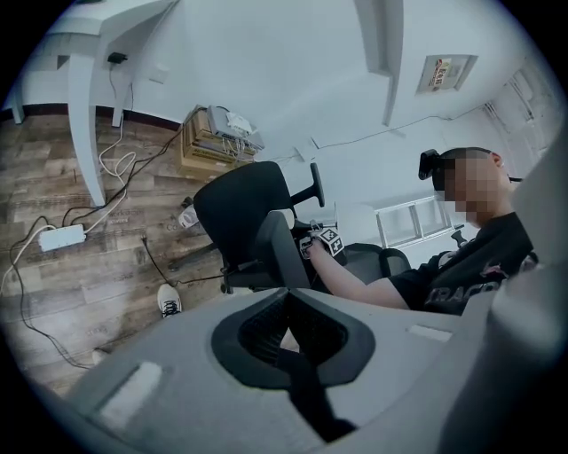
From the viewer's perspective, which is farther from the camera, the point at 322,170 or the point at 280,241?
the point at 322,170

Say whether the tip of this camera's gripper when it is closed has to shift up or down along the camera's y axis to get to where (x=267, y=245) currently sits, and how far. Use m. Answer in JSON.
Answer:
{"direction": "up", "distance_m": 0.022}

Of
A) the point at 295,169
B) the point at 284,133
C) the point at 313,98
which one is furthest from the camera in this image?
the point at 295,169

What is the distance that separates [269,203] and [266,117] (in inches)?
30.04

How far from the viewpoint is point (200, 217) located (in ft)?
1.037

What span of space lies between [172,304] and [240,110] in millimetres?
1173

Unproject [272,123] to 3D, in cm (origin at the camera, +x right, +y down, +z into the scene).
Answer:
(-10.2, -76.9, 90.5)

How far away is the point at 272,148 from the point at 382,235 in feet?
4.208

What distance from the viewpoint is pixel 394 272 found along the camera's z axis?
1.815 feet

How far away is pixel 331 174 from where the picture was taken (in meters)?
1.335

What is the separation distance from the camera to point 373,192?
1188 millimetres

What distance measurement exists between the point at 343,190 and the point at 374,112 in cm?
80.6

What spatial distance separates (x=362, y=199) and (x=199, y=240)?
4.726 ft

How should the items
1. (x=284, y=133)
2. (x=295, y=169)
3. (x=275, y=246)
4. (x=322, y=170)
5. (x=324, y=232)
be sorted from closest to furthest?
(x=275, y=246) → (x=324, y=232) → (x=284, y=133) → (x=322, y=170) → (x=295, y=169)

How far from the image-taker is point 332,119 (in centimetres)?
93.2

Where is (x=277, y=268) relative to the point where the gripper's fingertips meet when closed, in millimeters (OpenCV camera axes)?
(-20, 17, 88)

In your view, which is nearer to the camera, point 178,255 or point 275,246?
point 275,246

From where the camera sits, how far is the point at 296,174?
151.3 centimetres

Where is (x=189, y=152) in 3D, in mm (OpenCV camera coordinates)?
(-537, -397, 611)

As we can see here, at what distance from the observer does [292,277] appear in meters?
0.233

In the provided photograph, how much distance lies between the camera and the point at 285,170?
5.116ft

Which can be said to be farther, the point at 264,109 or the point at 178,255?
the point at 264,109

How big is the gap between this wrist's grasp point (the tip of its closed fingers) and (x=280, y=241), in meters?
0.101

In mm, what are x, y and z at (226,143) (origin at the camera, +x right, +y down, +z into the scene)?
(-343, -468, 689)

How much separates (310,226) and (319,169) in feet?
3.366

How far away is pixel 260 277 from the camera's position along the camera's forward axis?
0.297 metres

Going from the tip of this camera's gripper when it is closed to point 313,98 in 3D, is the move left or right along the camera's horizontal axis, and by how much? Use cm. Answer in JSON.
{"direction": "right", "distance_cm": 19.3}
